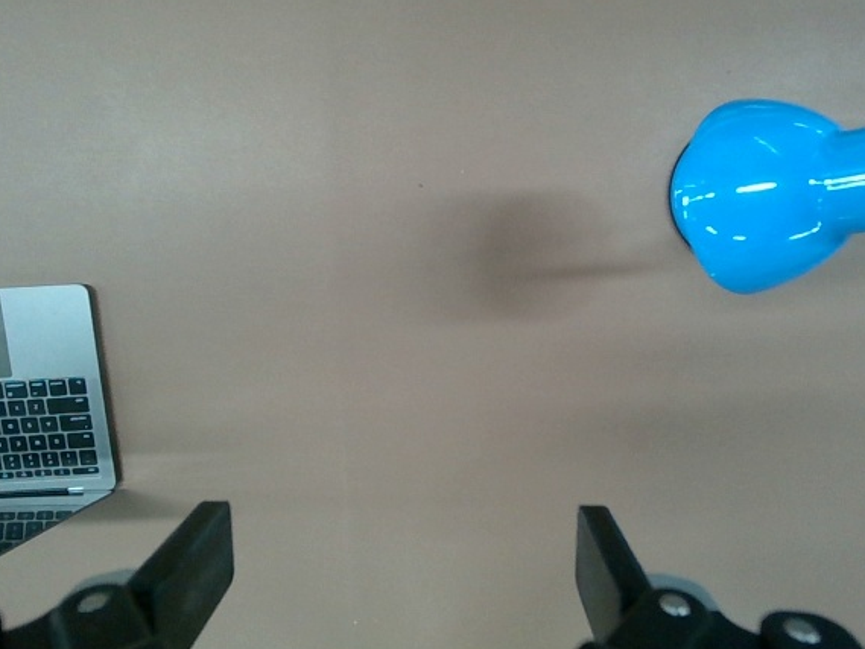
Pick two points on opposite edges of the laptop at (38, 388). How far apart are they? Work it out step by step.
Physical size: about 22.8 cm
Edge pixels: (38, 288), (38, 532)
Apparent size = 532 - 288 = 244 px
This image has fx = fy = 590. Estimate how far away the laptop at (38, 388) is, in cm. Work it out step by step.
Distance = focal length * physical size / apparent size = 590 * 22.8 / 244 = 55.1 cm
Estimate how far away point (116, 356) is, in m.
0.580
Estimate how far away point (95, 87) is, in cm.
54.3
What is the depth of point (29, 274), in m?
0.566
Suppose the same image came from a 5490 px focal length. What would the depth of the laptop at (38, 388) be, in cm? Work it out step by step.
Distance = focal length * physical size / apparent size = 5490 * 22.8 / 244 = 513.0 cm
